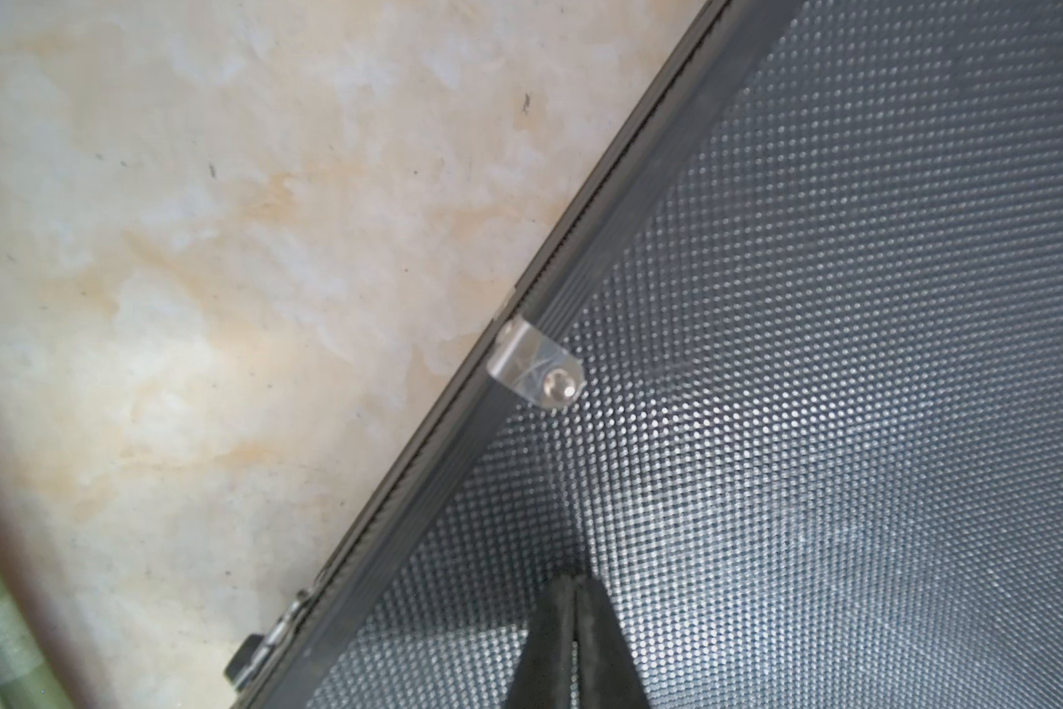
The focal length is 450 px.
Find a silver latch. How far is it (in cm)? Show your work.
Position in the image: (531, 363)
Edge pixels: (496, 339), (577, 399)
Size in the image = sqrt((577 - 496)^2 + (399 - 339)^2) = 101 px
Real size: about 2.0 cm
Distance = focal length * real size / size in the image = 450 * 2.0 / 101 = 8.9 cm
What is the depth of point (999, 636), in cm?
12.4
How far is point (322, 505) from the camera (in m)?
0.142
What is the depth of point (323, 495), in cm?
14.1
